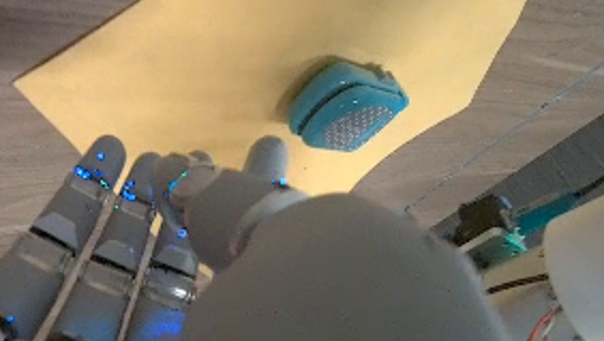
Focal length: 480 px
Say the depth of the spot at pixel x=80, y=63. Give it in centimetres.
Seen from the camera, the spot at pixel x=80, y=63 lies at a depth of 21 cm.
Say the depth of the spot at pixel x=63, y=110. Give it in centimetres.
Seen from the camera, the spot at pixel x=63, y=110 lies at a depth of 23 cm.
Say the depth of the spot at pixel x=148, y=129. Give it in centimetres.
Seen from the camera, the spot at pixel x=148, y=129 lies at a depth of 28 cm.
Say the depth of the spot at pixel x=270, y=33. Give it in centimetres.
Seen from the camera, the spot at pixel x=270, y=33 lies at a depth of 27 cm.
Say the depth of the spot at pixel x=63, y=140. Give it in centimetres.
Seen from the camera, the spot at pixel x=63, y=140 lies at a depth of 25 cm.
